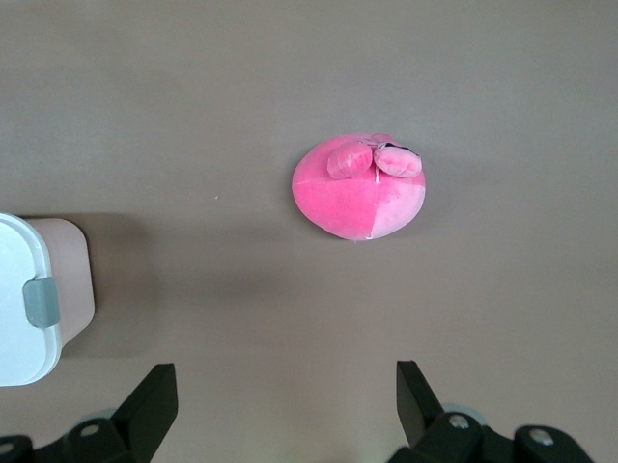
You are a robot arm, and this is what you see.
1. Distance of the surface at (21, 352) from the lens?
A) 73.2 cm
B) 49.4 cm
B
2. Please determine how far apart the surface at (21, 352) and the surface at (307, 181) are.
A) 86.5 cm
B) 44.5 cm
B
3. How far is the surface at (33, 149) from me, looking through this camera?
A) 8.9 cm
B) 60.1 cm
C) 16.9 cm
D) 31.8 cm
B
